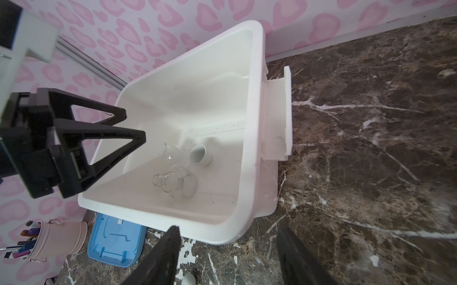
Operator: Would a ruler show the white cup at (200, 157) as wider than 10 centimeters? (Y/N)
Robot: N.
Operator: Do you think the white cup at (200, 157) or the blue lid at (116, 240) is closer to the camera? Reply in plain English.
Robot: It's the white cup.
